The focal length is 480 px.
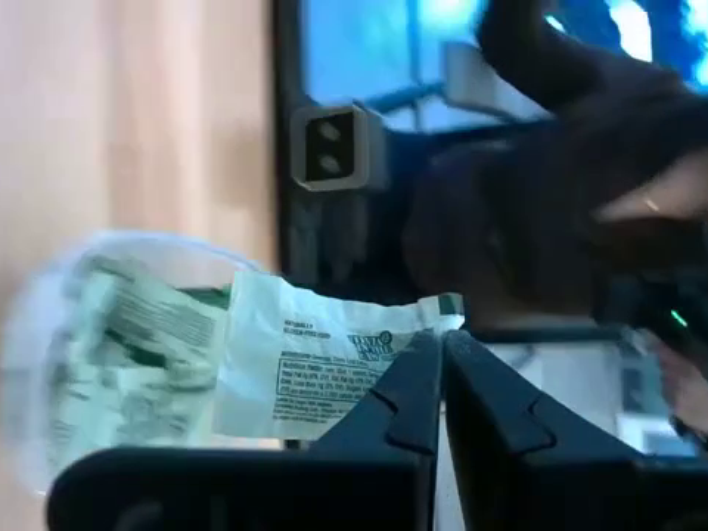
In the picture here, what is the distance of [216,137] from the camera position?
0.807 ft

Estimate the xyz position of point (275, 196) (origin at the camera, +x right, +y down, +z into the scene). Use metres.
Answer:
(-0.045, -0.039, 0.279)

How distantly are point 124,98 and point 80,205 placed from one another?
2.03 inches

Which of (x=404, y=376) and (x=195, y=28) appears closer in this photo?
(x=404, y=376)

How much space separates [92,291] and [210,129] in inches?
4.92

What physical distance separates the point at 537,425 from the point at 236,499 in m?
0.04

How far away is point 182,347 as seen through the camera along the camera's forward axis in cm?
15.9

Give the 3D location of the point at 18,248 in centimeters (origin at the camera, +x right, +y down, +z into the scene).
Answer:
(-11.8, -0.6, 17.3)

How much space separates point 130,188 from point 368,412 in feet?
0.59

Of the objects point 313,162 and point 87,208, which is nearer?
point 87,208

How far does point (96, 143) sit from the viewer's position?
0.646ft

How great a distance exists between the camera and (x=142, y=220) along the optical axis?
0.694 feet

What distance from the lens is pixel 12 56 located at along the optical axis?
6.89 inches

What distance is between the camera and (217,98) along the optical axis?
0.815 ft

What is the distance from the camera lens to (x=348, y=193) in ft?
0.86

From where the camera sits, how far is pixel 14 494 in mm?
167

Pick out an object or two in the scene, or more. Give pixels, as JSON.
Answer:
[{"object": "bin", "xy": [98, 370]}]

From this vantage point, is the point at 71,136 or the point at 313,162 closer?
the point at 71,136
